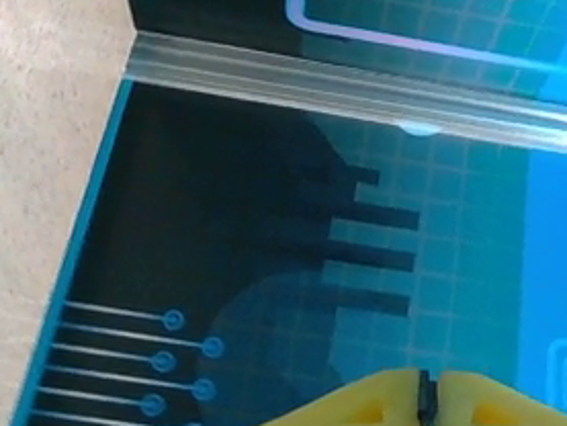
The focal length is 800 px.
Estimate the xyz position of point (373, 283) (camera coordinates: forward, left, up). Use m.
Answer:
(0.765, -0.086, -0.066)

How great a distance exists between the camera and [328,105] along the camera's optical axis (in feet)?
2.685

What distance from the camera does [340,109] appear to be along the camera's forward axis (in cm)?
81.9

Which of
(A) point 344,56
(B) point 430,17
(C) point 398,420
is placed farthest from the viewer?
(A) point 344,56

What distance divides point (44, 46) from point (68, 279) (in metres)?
0.257

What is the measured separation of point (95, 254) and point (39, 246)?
13.4 centimetres

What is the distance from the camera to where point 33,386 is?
72.5cm

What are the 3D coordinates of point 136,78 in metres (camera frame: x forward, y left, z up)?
(0.819, 0.145, 0.135)

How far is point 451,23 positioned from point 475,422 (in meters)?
0.674

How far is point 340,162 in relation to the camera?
0.808 m

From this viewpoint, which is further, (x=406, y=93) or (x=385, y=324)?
(x=406, y=93)

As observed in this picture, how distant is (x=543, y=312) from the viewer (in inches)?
29.70

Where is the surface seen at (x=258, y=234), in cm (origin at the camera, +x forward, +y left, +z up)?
(78.3, 2.1, -1.9)

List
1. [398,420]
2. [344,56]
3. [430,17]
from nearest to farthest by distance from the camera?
[398,420] → [430,17] → [344,56]

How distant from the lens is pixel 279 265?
30.40 inches

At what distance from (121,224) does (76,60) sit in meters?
0.196

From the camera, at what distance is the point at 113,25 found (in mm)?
710

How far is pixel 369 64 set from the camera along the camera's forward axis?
80.0 centimetres

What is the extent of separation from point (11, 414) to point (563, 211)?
52.5cm

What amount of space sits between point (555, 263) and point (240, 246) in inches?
12.15

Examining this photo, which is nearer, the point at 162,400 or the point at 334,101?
the point at 162,400

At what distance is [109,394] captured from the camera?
729mm
